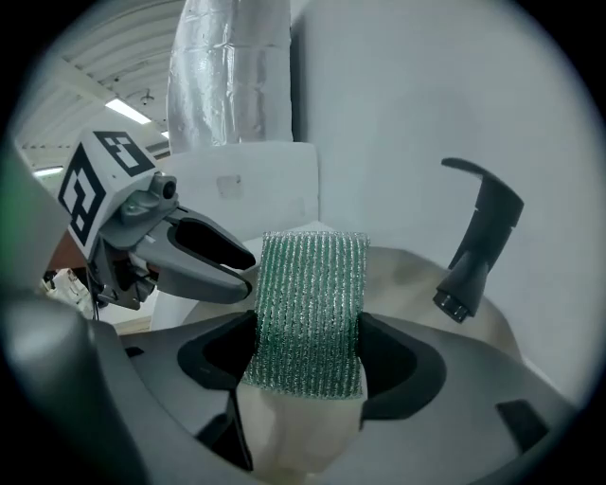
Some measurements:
Q1. What is the depth value of the point at column 366, row 246, in inches? Reply in plain English.
A1. About 3.7 inches from the camera.

Q2. Of the point at column 246, row 176 and the point at column 272, row 368, which is a longer way from the camera? Reply in plain English.
A2. The point at column 246, row 176 sits farther back.

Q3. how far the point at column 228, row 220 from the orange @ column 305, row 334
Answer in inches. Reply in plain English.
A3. I don't see the orange anywhere in the frame.

Q4. Any green scrubber in view?
A4. yes

